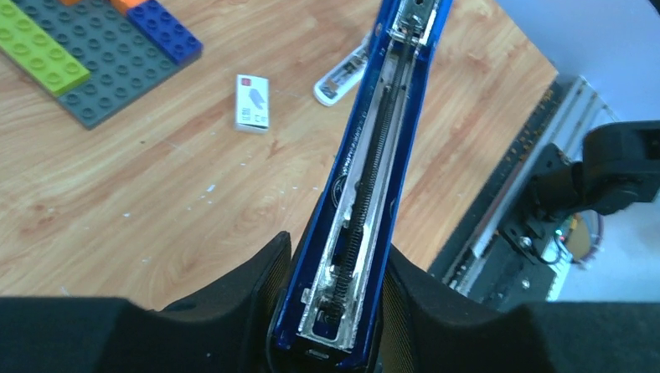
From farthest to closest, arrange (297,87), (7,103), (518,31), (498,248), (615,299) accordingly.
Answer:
(518,31), (615,299), (498,248), (297,87), (7,103)

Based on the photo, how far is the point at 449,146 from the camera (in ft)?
1.509

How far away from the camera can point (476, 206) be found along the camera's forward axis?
45.0 centimetres

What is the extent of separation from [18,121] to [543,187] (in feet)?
1.823

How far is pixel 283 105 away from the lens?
383mm

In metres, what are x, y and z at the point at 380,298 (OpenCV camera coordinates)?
(0.015, 0.033, 0.104)

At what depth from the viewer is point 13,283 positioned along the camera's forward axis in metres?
0.248

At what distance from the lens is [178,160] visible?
32.1cm

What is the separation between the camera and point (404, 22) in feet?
0.470

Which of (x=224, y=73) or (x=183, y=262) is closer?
(x=183, y=262)

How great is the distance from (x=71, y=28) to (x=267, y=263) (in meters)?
0.330

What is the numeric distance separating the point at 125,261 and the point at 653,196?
0.514m

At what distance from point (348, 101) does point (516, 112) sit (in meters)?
0.286

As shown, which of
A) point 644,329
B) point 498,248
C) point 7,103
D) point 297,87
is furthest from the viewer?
point 498,248

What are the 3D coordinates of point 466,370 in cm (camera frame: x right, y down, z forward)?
(1.9, 2.6, 5.0)

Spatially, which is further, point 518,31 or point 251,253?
point 518,31

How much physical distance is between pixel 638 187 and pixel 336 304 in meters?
0.419

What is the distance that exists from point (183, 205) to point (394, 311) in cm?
26.3

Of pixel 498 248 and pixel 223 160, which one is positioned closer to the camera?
pixel 223 160

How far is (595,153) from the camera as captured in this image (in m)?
0.392

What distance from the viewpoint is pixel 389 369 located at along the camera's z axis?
93 millimetres

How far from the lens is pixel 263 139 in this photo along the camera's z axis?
1.182 ft

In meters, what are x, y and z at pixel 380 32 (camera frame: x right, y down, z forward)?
(0.020, -0.061, 0.143)
